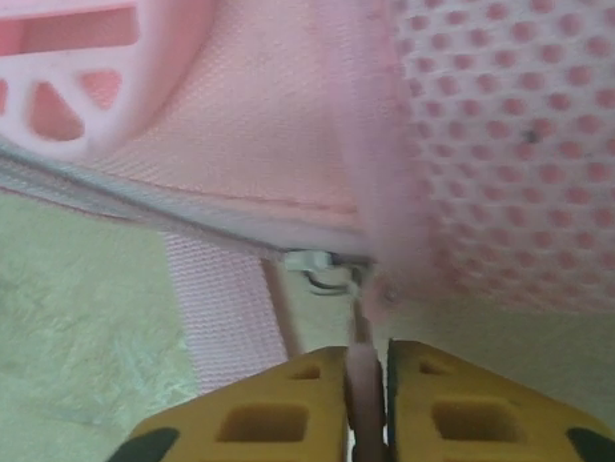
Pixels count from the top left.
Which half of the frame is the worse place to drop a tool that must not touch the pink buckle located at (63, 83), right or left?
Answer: left
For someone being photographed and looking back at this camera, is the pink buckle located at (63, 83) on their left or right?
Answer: right
